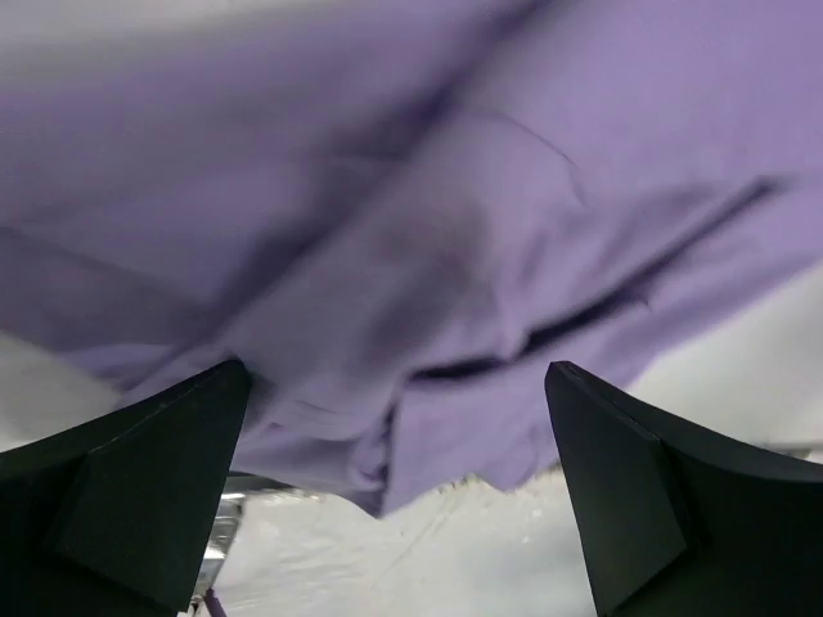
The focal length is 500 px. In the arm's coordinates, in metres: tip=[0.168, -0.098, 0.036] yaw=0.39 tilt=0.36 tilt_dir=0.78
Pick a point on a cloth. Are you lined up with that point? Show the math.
Cloth: pixel (399, 205)
Where the gripper would land: (378, 330)
Offset right in the image ≈ 0.012 m
Offset up in the image ≈ 0.039 m
Image right, in the arm's axes = (cos(yaw), sin(yaw)) = (cos(0.39), sin(0.39)) = (0.925, 0.380)
Image up, in the arm's axes = (-sin(yaw), cos(yaw)) = (-0.380, 0.925)
Move = offset right × image right + offset up × image up = 0.012 × (0.925, 0.380) + 0.039 × (-0.380, 0.925) = (-0.004, 0.041) m
New position = tip + move = (0.168, -0.098) + (-0.004, 0.041) = (0.164, -0.057) m
Length of the move = √((-0.004)² + 0.041²) = 0.041 m
Lined up (within 0.02 m)? 0.041 ≥ 0.02, so no
